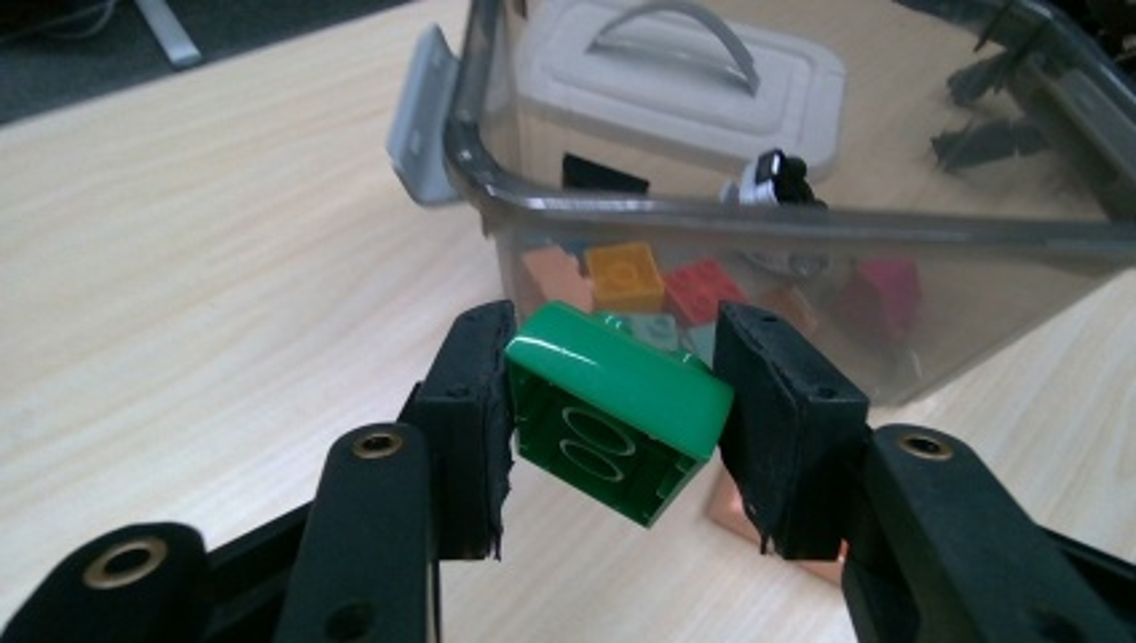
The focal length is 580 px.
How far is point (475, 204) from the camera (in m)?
0.155
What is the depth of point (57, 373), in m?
0.252
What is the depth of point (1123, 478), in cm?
25.7
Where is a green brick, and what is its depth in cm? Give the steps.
Position in the image: (614, 408)
Opposite edges: (508, 350), (703, 462)
Span in pixels = sqrt((703 - 508)^2 + (462 - 350)^2) = 225 px
True span ≈ 3.3 cm
Distance from the camera = focal length * true span / span in pixels = 580 * 3.3 / 225 = 8.5 cm
